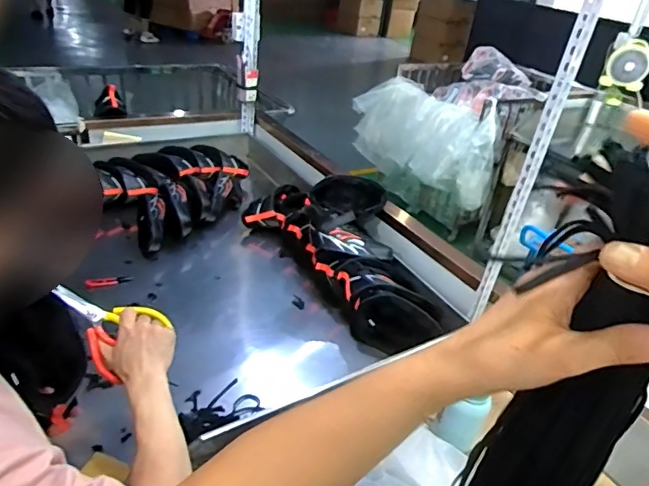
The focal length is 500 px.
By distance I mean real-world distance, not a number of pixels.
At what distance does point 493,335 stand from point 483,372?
0.072 feet

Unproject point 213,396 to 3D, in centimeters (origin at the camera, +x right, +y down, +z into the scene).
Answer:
(-21.5, 29.8, 96.1)

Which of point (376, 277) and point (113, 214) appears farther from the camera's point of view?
point (113, 214)

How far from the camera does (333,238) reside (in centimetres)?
118.0

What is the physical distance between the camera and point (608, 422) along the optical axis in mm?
292

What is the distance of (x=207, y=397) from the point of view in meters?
0.952

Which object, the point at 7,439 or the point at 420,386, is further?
the point at 7,439

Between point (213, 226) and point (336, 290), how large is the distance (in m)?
0.478

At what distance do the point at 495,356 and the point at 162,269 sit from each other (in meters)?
1.167

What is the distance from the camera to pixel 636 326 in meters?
0.257

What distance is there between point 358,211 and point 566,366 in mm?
1038

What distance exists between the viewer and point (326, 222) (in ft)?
3.937

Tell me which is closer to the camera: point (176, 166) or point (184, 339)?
point (184, 339)

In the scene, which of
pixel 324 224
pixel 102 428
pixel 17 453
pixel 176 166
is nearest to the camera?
pixel 17 453

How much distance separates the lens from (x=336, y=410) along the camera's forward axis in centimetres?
33.1

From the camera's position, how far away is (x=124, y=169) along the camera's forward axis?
1508mm

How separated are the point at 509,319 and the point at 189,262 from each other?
1.196m

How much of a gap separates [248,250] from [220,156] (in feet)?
1.285

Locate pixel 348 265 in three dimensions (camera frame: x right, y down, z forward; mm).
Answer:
(57, 54, 1163)

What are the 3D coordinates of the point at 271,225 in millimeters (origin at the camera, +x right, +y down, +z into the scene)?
(-154, -51, 1445)

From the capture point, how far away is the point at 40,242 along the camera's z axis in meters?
0.572

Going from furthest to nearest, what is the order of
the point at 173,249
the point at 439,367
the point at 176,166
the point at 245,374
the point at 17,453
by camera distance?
the point at 176,166 > the point at 173,249 > the point at 245,374 > the point at 17,453 > the point at 439,367

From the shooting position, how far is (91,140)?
1.686 metres
